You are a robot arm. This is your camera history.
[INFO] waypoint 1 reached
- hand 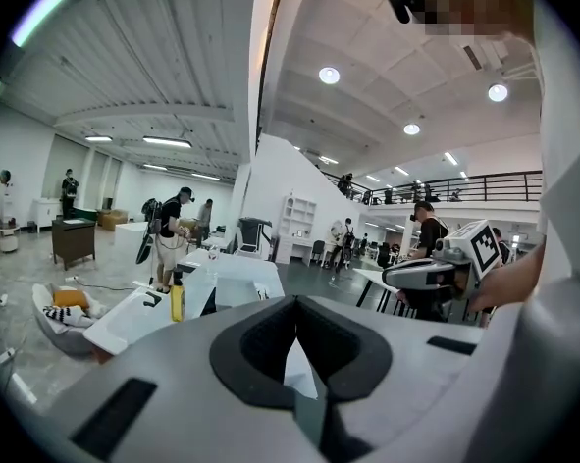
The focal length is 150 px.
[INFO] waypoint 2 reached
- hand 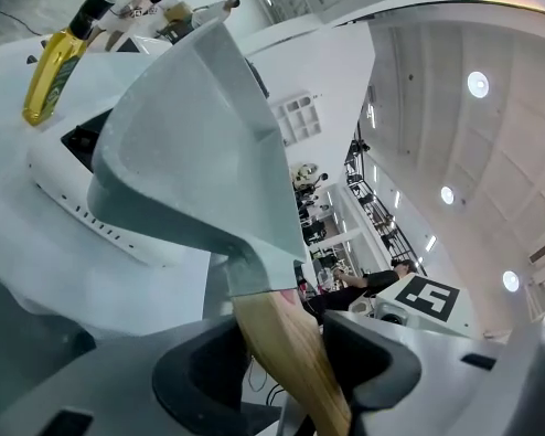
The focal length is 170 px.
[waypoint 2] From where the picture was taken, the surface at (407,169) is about 5.45 m away.
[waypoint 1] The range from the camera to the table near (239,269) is 1.11 m.
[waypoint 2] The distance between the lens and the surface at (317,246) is 5.34 m.
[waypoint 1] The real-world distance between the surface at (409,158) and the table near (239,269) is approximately 6.87 m.
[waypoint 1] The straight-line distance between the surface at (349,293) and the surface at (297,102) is 6.92 m.
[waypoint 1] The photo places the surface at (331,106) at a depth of 4.71 m.
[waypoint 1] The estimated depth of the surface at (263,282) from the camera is 1.00 m.
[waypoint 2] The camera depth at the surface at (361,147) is 5.53 m.
